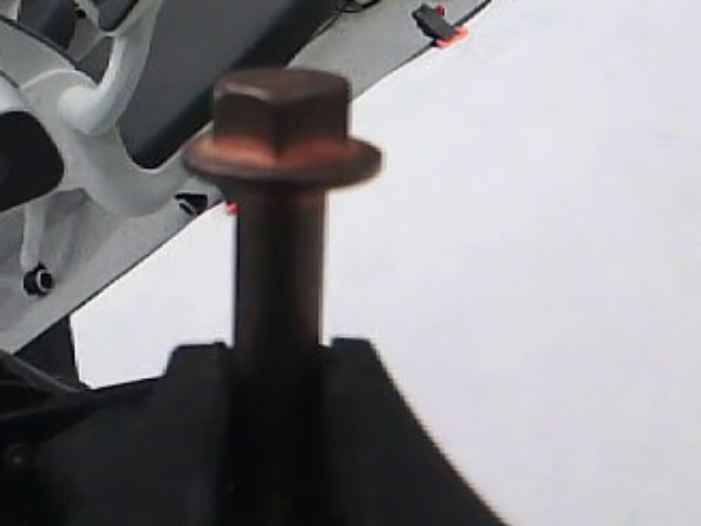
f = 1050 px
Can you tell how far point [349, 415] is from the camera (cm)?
Roughly 9.9 cm.
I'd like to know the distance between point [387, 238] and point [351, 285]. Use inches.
About 1.3 in, straight-line.
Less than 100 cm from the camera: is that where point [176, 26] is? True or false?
false
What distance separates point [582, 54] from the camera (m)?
Depth: 0.565 m.
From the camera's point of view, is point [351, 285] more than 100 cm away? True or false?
false
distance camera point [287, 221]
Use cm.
9.6 cm.
